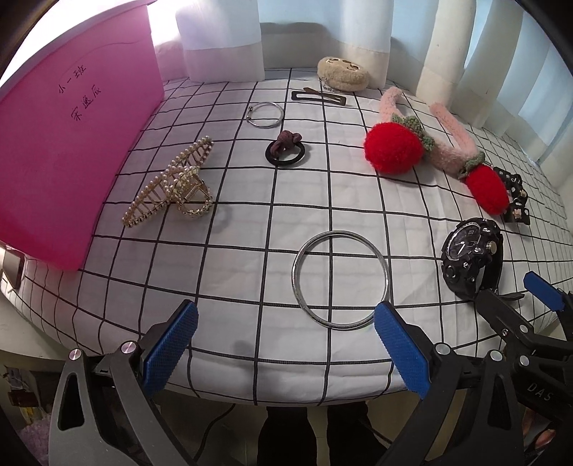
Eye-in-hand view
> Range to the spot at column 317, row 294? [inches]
5.8 inches
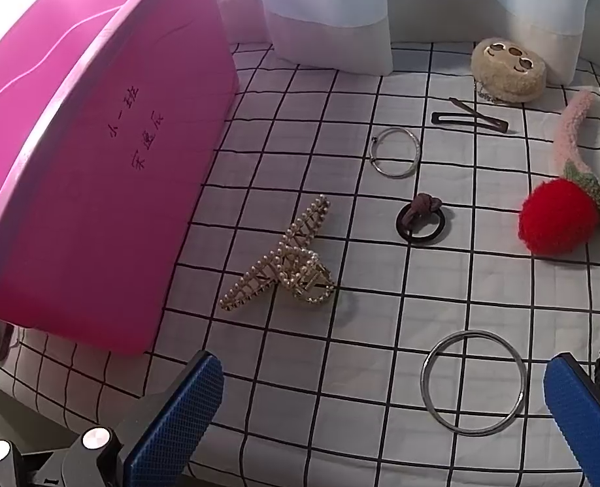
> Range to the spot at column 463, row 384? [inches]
9.5 inches
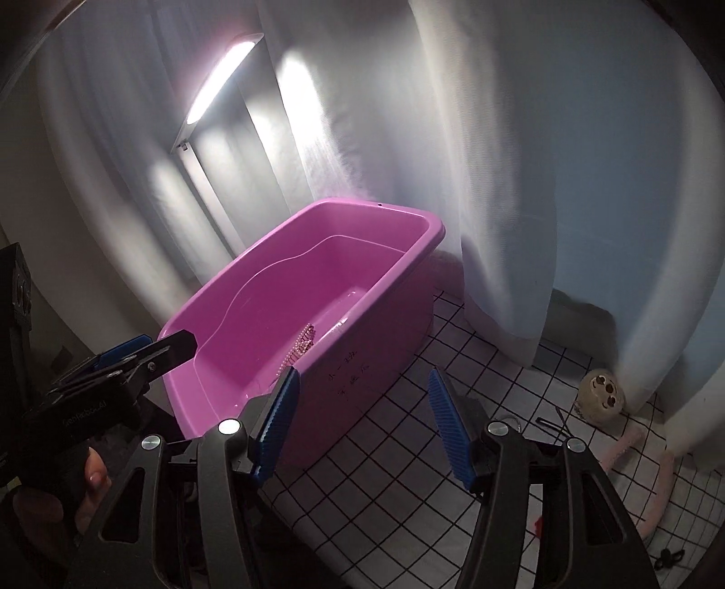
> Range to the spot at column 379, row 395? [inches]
14.6 inches
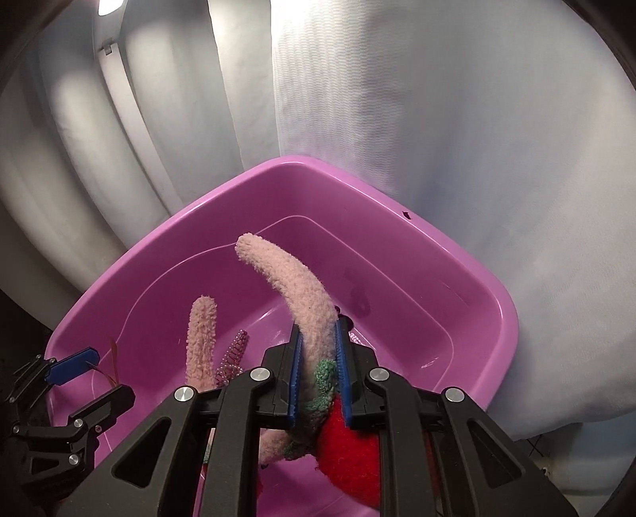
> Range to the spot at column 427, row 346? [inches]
8.4 inches
